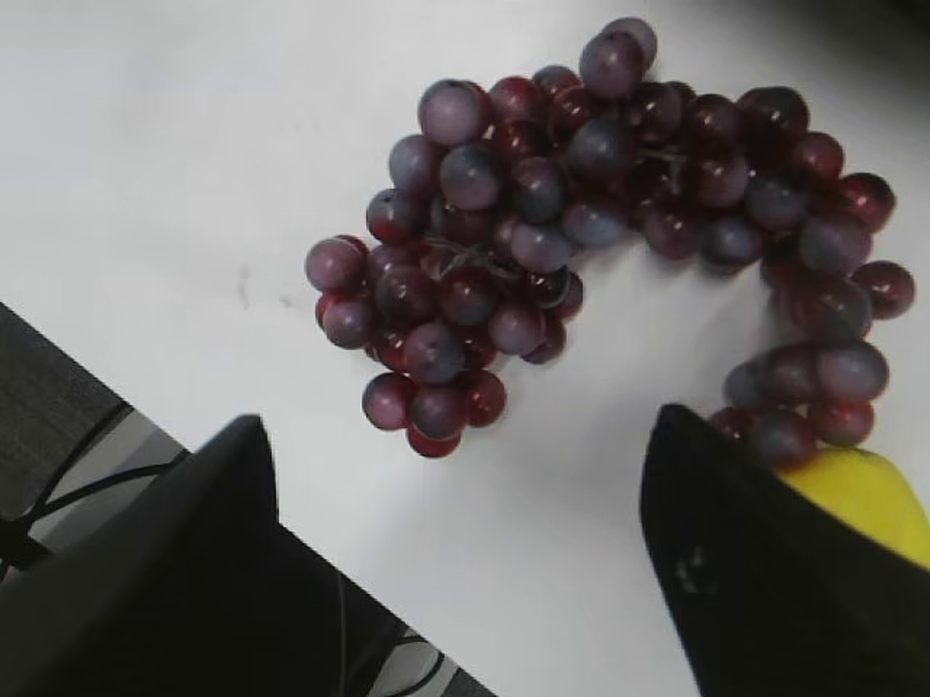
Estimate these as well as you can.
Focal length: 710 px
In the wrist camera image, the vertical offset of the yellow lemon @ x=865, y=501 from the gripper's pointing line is 4.8 cm down.
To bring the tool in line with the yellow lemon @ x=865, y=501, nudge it right.
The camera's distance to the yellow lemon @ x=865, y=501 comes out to 18.9 cm.
